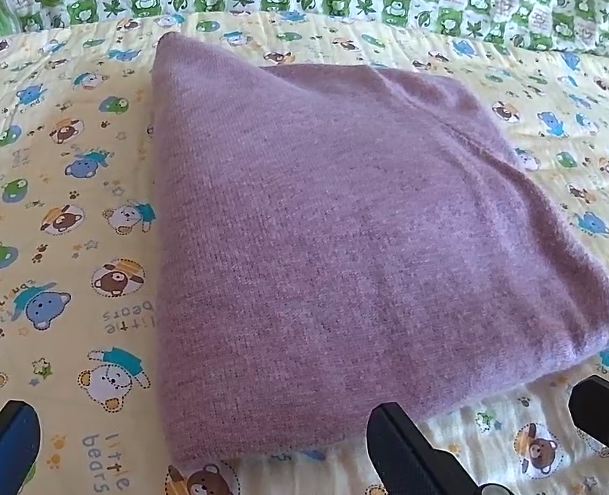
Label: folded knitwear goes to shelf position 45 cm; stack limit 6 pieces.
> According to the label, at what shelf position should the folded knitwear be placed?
The folded knitwear should be placed at shelf position 45 cm.
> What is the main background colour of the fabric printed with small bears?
Pale yellow
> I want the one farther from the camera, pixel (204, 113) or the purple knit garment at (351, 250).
pixel (204, 113)
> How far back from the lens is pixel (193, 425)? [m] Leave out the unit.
0.15
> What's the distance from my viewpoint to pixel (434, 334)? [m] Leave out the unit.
0.19
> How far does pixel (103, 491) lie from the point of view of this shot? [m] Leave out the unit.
0.15
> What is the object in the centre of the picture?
A folded knit garment
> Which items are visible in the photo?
A folded knit item, bear-print fabric, green-and-white patterned fabric, and dark gripper parts
